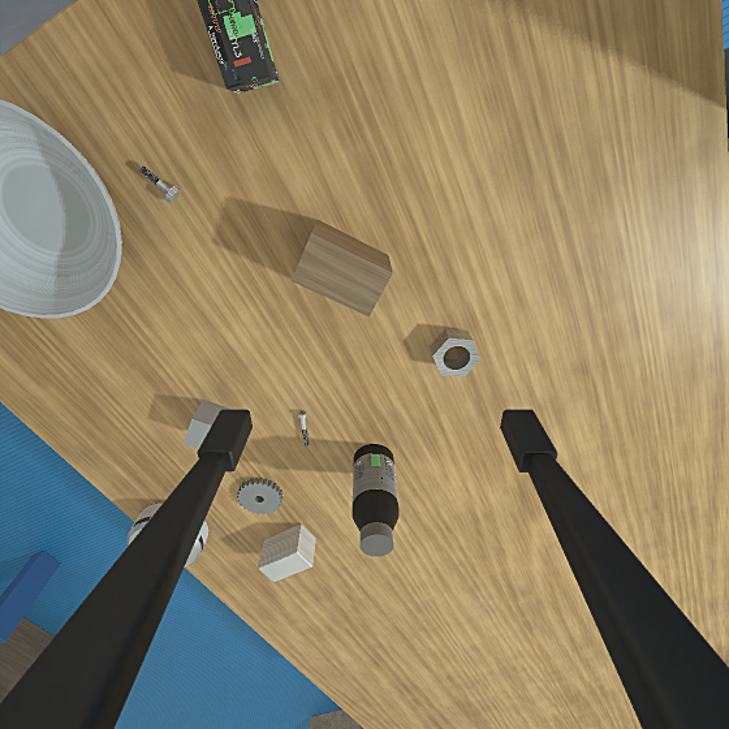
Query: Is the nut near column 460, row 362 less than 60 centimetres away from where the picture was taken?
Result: yes
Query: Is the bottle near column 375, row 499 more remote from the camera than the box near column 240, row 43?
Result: yes
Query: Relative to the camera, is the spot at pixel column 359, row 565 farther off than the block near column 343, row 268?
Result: yes
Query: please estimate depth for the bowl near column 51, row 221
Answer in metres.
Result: 0.331 metres
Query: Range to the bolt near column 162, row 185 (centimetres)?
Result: 31.3 centimetres
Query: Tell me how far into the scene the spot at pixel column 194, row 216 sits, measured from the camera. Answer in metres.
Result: 0.333 metres
